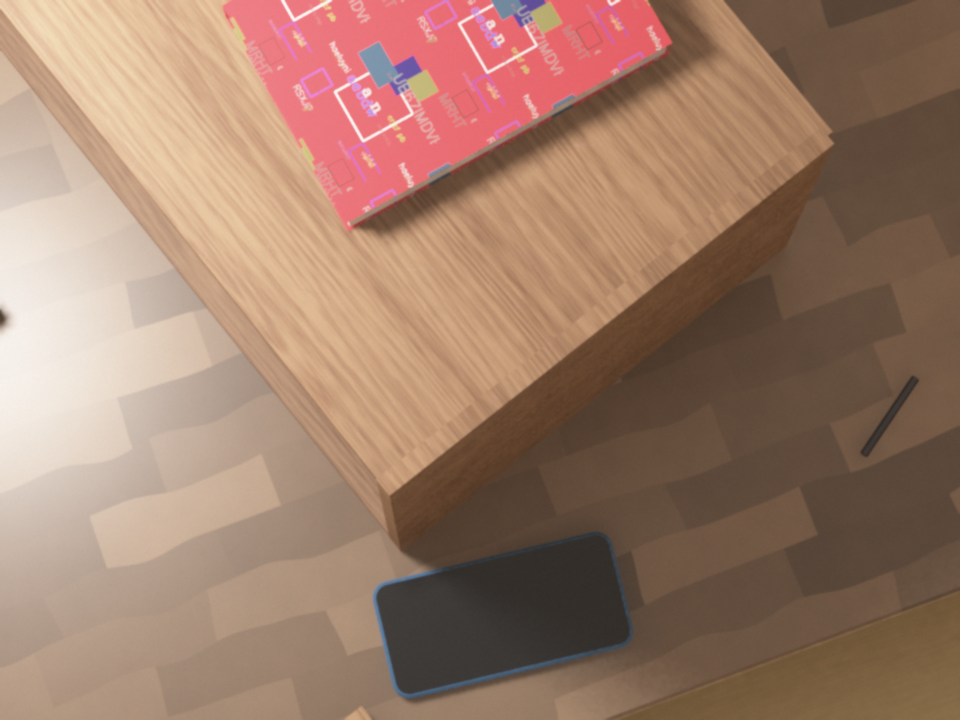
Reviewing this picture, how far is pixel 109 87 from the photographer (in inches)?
72.61

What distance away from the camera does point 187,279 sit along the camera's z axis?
2107mm

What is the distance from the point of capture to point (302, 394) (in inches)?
82.55

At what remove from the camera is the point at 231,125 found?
6.041 ft

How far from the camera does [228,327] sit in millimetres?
2103

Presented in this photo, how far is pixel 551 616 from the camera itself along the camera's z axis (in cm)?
207.9

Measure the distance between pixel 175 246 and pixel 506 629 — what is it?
0.993ft

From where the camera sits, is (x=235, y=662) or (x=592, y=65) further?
(x=235, y=662)

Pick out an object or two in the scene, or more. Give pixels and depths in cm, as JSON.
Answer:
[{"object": "phone", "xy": [502, 615], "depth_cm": 207.9}]

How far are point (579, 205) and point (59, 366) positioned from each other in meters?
0.418

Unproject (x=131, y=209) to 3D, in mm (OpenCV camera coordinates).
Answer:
(-209, -90, 2114)

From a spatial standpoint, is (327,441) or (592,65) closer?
(592,65)

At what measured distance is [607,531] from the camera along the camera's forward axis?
6.875 feet

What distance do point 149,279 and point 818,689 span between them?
2.815 feet

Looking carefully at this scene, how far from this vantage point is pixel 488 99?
1820 mm

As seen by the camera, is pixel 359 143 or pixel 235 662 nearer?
pixel 359 143

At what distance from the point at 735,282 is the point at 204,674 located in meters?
0.391

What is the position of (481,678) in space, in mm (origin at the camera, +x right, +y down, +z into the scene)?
(1, 187, 2074)
